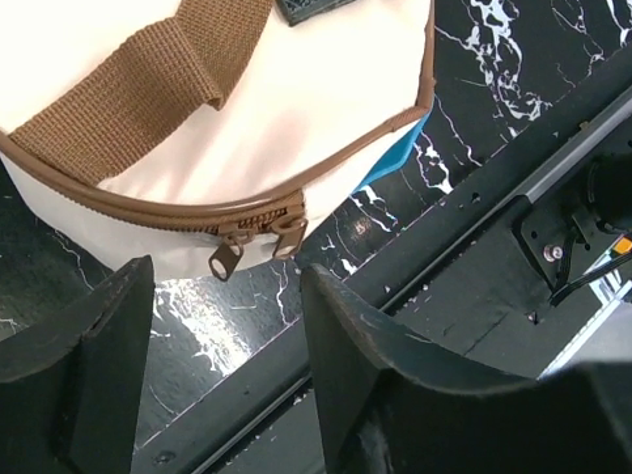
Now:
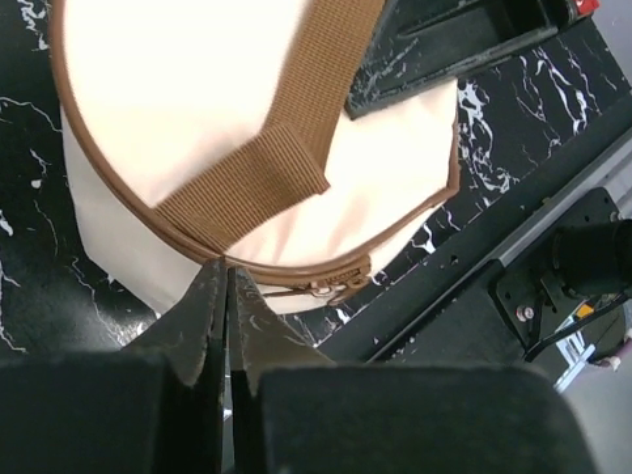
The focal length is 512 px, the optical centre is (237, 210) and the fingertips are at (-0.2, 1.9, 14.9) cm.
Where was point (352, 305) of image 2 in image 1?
[358, 254]
